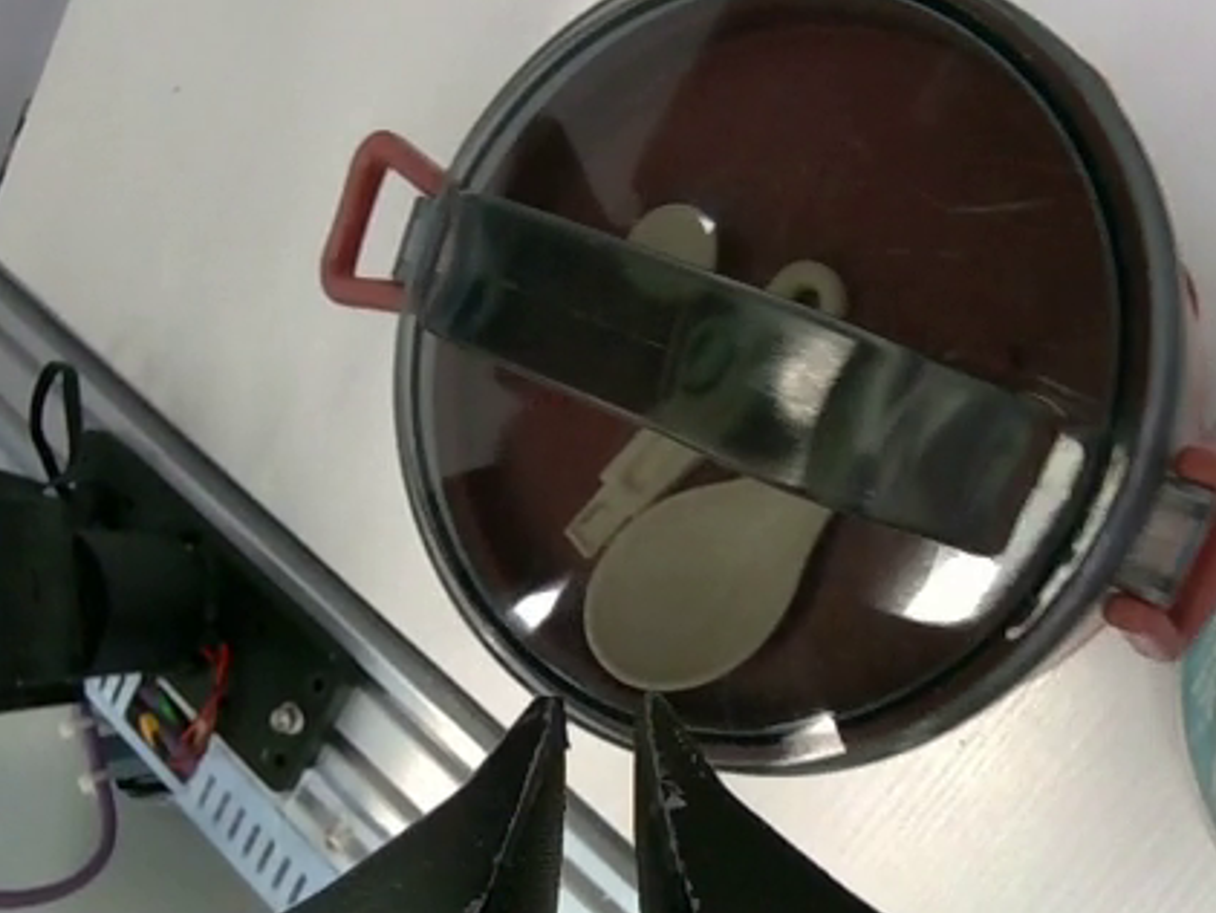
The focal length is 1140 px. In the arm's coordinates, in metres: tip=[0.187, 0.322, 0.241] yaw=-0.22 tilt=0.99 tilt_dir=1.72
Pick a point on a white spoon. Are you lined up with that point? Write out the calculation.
White spoon: at (694, 582)
Going straight down, the gripper lands at: (754, 678)
Offset right in the picture ≈ -0.013 m
Offset up in the picture ≈ 0.017 m
Picture right, in the arm's axes = (cos(yaw), sin(yaw)) = (cos(-0.22), sin(-0.22)) = (0.976, -0.218)
Picture up, in the arm's axes = (-sin(yaw), cos(yaw)) = (0.218, 0.976)
Move = offset right × picture right + offset up × picture up = -0.013 × (0.976, -0.218) + 0.017 × (0.218, 0.976) = (-0.009, 0.019) m
Target = tip + move = (0.187, 0.322) + (-0.009, 0.019) = (0.178, 0.341) m
Length of the move = √((-0.009)² + 0.019²) = 0.021 m
Lined up (within 0.02 m)? 0.021 ≥ 0.02, so no
